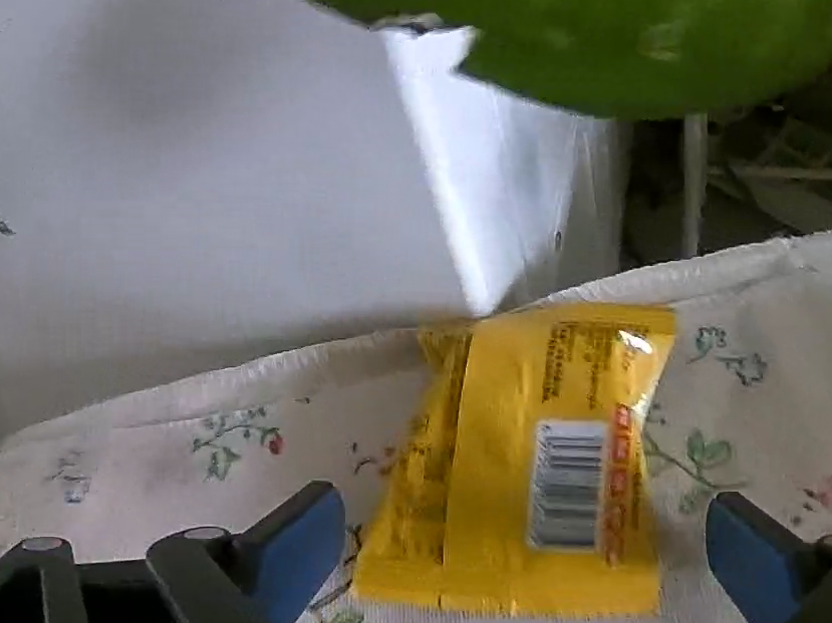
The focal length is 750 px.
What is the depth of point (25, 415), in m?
0.338
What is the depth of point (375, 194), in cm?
16.9
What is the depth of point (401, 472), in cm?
16.9
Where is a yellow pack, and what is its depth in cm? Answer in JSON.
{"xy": [515, 502], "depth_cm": 15.9}
